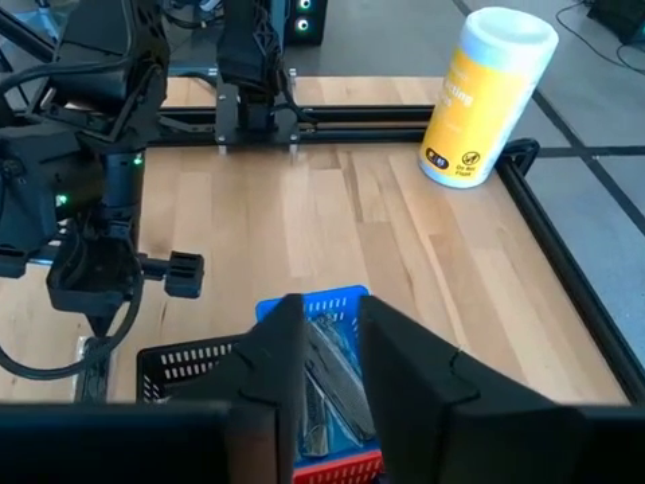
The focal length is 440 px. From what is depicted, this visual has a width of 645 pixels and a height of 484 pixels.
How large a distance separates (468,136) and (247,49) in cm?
30.4

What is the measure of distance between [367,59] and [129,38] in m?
2.468

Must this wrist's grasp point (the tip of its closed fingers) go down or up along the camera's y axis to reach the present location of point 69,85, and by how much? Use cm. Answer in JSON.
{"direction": "up", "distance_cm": 13.4}

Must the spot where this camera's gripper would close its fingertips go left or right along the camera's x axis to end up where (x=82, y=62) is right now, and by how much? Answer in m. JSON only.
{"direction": "left", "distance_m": 0.176}

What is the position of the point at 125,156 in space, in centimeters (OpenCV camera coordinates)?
(-15.5, -6.7, 33.0)

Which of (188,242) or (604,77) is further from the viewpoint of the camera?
(604,77)

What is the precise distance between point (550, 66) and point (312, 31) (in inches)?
57.30

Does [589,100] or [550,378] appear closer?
[550,378]

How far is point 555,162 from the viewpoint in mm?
2102

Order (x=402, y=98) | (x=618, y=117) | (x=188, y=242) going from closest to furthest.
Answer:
(x=188, y=242)
(x=402, y=98)
(x=618, y=117)

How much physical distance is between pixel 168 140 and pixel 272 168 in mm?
161

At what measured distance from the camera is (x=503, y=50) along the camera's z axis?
1.616 feet

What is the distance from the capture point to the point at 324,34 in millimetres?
2714

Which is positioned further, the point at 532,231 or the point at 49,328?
the point at 532,231

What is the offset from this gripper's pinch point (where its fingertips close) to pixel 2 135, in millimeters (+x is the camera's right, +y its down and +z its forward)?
(-202, -85, 145)

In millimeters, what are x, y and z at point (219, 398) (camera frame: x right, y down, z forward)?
(-14, 21, 58)

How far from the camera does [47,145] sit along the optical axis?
27.3 centimetres

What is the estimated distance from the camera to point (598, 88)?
102.19 inches

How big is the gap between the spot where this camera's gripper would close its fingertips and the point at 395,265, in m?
0.446

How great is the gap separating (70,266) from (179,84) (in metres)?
0.508

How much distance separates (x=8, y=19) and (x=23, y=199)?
13.87 inches

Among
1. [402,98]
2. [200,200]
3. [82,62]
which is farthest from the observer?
[402,98]

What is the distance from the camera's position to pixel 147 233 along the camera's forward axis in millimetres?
535

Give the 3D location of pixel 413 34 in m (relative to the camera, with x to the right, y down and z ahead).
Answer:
(0.575, -1.331, 2.821)

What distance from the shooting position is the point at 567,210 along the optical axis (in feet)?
6.221

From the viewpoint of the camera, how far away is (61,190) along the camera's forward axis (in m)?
0.280

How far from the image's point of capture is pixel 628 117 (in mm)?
2421
